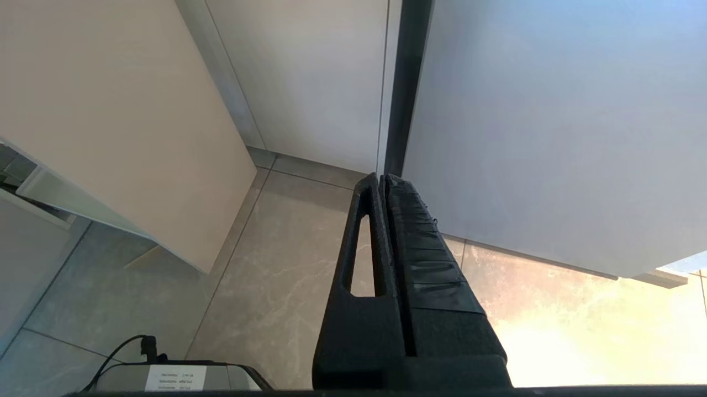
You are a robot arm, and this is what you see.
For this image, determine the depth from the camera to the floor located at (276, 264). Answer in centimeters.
I'd estimate 88.6 cm.
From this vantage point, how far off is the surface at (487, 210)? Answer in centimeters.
Somewhere near 74.4 cm.
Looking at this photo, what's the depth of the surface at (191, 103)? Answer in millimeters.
The surface at (191, 103) sits about 619 mm away.
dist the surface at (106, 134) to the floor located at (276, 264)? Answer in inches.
Around 19.7 in, point to point.
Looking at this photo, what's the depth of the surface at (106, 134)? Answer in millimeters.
Estimated at 471 mm.
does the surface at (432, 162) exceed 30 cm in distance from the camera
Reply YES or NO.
YES.
